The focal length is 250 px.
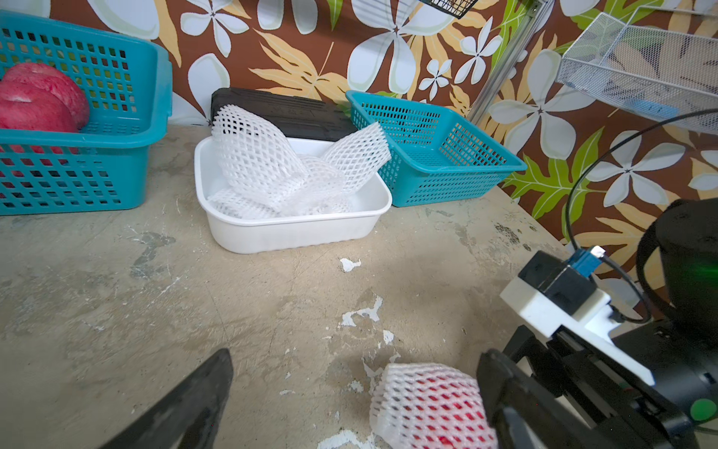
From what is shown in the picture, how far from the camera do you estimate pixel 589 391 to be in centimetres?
17.4

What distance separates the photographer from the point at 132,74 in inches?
14.41

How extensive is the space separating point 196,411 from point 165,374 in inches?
7.03

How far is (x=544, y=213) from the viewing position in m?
0.67

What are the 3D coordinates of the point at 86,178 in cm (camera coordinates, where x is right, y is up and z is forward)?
(-25.4, 3.8, 23.6)

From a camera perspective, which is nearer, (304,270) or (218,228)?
(218,228)

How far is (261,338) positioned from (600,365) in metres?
0.27

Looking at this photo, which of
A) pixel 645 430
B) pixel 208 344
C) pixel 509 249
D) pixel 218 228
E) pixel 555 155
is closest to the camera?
pixel 645 430

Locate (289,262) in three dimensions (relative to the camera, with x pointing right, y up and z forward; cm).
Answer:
(-8.4, -4.7, 31.1)

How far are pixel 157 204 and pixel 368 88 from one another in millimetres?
473

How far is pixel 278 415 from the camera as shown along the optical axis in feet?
0.68

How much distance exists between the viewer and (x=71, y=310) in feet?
0.69

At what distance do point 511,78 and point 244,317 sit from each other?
2.806 ft

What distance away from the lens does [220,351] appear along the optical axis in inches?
3.52

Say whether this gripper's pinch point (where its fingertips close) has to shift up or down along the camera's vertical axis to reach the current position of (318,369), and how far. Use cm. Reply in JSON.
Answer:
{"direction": "down", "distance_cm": 8.2}

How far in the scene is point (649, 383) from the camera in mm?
157

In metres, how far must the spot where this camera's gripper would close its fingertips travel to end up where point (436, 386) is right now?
0.13

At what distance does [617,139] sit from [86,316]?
88.2 cm

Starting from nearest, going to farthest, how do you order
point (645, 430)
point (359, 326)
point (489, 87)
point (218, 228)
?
point (645, 430) → point (218, 228) → point (359, 326) → point (489, 87)

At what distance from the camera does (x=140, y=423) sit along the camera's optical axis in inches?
2.40

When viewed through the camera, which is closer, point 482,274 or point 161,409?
point 161,409

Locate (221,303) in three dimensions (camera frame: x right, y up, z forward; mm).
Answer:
(-137, -77, 253)

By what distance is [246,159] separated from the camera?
0.28 meters

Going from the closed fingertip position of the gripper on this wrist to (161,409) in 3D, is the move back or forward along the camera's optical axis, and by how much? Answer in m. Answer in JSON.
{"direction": "back", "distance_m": 0.030}

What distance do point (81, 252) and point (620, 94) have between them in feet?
2.60

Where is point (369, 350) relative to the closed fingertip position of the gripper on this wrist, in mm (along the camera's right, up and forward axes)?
(13, -78, 174)

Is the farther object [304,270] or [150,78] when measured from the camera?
[150,78]
